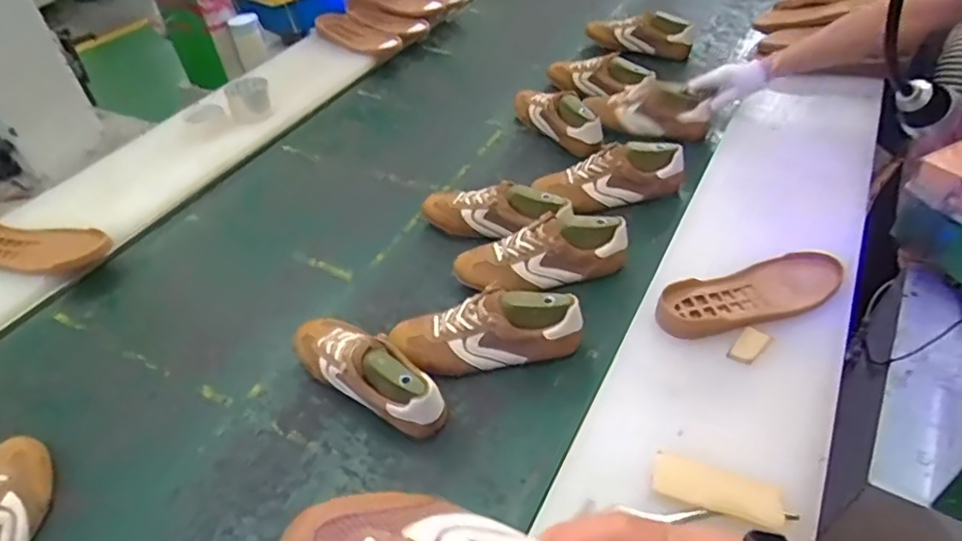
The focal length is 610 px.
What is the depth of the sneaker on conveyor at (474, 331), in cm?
81.2
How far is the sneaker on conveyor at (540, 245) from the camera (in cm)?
91.8
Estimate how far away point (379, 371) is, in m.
0.754
